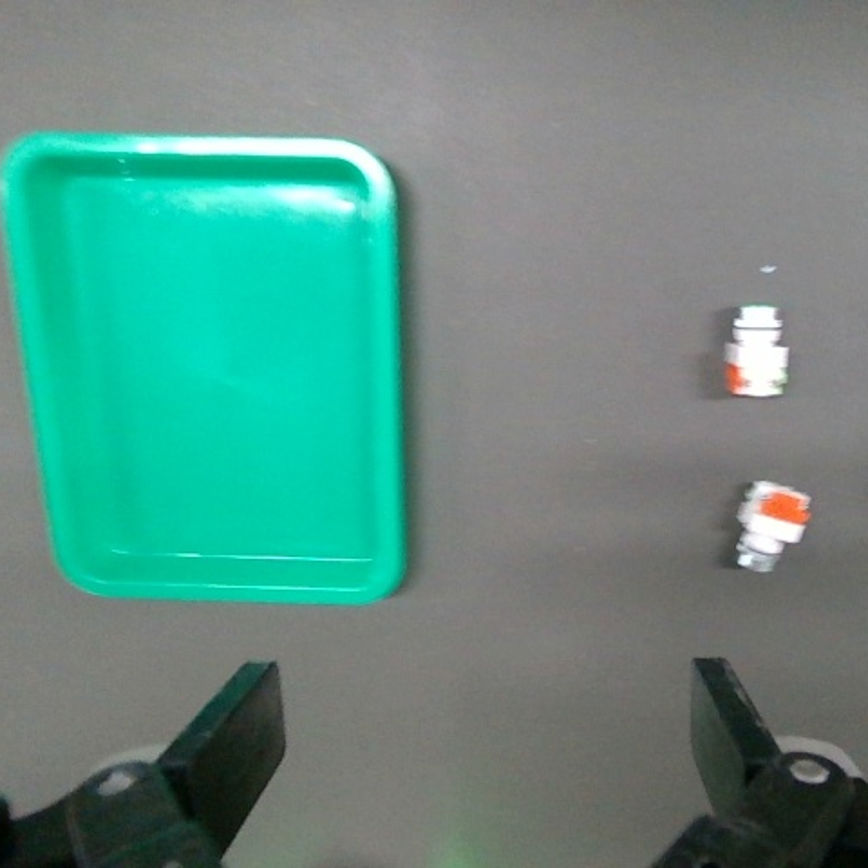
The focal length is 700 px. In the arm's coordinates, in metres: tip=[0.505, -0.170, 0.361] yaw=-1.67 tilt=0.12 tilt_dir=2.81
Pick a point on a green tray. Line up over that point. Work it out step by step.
Green tray: at (208, 288)
Spot straight below the gripper: (532, 425)
Error right in the image ≈ -0.232 m
Error up in the image ≈ 0.107 m
Image right, in the arm's axes = (cos(yaw), sin(yaw)) = (cos(-1.67), sin(-1.67)) = (-0.099, -0.995)
Image up, in the arm's axes = (-sin(yaw), cos(yaw)) = (0.995, -0.099)
Move = error right * image right + error up * image up = -0.232 * (-0.099, -0.995) + 0.107 * (0.995, -0.099) = (0.129, 0.220) m
Target = tip + move = (0.505, -0.170) + (0.129, 0.220) = (0.634, 0.050) m
Length of the move = sqrt(0.129^2 + 0.220^2) = 0.255 m
Lined up before the move (within 0.02 m)? 0.255 >= 0.02, so no
